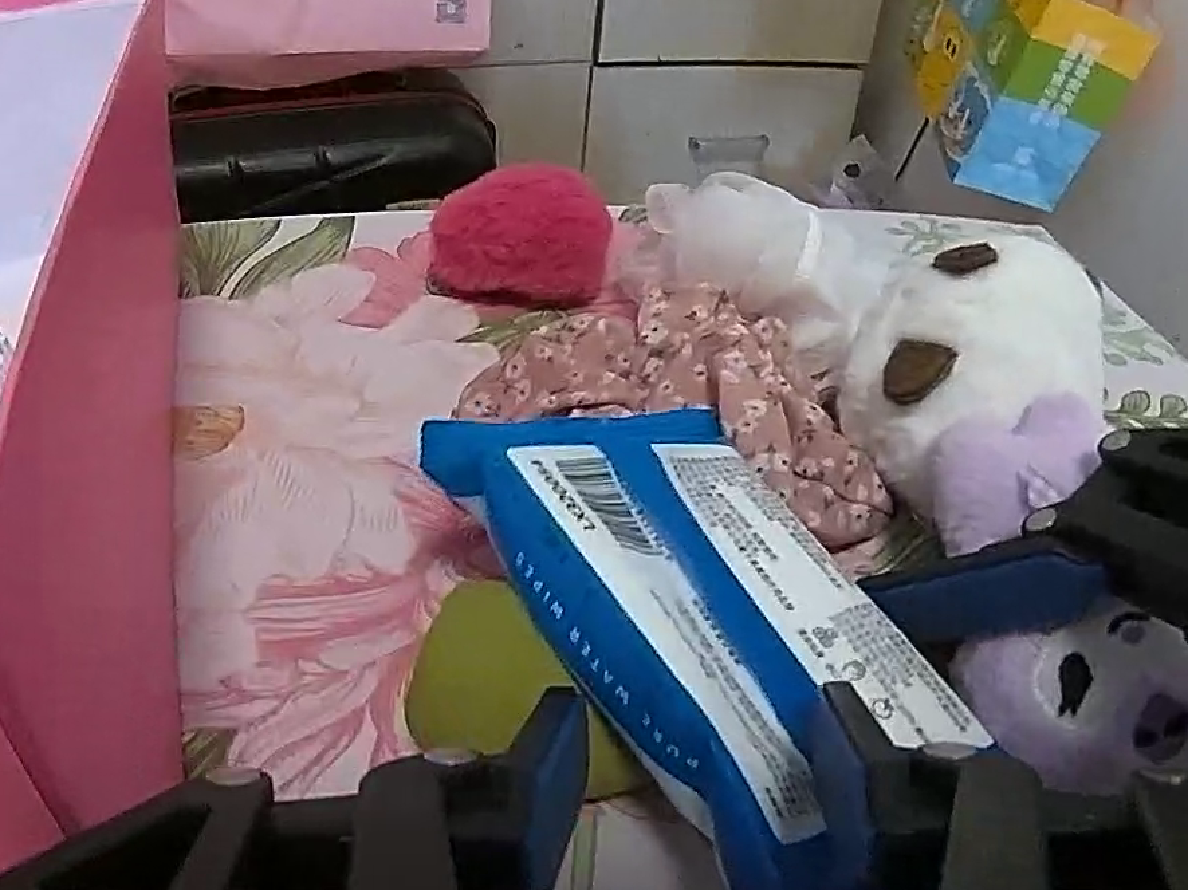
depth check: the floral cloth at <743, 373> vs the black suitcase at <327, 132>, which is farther The black suitcase.
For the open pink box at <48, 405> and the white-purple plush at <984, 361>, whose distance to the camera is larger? The white-purple plush.
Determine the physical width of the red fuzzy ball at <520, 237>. 6.1 centimeters.
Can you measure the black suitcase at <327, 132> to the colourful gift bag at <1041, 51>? 57.9 centimeters.
